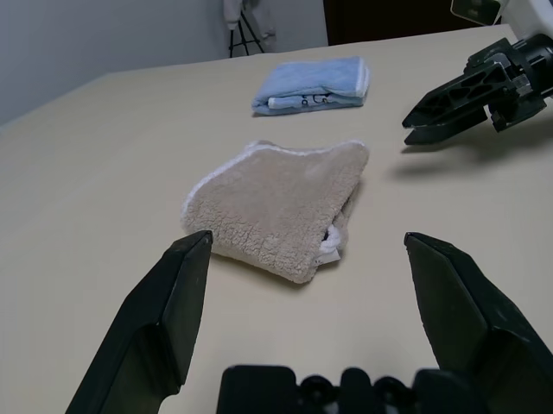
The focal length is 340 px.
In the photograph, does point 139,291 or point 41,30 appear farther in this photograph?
point 41,30

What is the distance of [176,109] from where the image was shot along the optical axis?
0.622m

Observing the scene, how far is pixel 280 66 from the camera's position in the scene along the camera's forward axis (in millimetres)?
564

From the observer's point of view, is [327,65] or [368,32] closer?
[327,65]

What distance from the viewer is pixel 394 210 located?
288mm

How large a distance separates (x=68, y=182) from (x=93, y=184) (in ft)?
0.167

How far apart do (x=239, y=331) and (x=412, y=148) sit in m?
0.255

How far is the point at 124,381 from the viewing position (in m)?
0.065

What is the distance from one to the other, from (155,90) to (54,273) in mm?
552

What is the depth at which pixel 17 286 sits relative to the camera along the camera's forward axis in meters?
0.314

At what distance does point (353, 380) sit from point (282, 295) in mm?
184

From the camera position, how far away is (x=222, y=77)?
0.733m

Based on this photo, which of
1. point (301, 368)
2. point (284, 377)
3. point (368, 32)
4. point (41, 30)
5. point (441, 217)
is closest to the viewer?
point (284, 377)

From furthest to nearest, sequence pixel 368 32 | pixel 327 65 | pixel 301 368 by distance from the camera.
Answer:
pixel 368 32
pixel 327 65
pixel 301 368

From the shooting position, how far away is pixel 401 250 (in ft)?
0.828

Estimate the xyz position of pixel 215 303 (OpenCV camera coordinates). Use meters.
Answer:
(-0.045, 0.069, 0.250)

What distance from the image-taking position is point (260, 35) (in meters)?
2.260

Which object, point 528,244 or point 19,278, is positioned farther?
point 19,278

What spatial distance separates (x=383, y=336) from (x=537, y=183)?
19.2 cm

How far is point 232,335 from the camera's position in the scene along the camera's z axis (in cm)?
22.6

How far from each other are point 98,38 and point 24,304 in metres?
1.252

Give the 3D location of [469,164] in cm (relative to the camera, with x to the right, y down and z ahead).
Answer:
(17.9, -4.2, 31.4)

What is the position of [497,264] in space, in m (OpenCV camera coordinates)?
(0.147, 0.037, 0.225)
